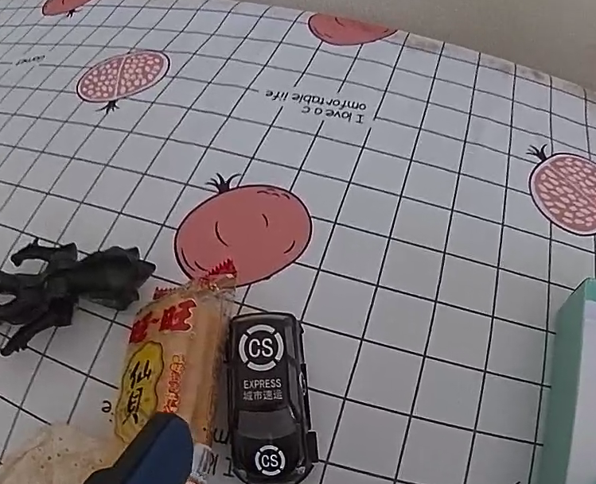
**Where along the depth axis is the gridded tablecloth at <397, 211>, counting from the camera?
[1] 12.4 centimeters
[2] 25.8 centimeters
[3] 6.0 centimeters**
2

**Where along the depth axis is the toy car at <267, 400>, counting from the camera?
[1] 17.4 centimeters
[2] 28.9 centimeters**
1

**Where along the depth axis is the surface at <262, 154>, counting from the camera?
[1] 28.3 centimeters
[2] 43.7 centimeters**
1

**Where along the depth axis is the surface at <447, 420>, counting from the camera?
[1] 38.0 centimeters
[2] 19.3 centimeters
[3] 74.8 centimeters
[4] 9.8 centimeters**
2

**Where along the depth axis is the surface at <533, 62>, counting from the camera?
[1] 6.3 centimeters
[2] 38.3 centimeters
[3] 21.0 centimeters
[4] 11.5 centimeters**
2

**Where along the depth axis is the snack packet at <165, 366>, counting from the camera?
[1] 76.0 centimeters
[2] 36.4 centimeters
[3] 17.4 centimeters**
3

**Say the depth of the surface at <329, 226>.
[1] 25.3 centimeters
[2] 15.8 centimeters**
1

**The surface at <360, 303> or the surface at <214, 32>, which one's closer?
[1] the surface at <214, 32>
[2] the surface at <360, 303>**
2

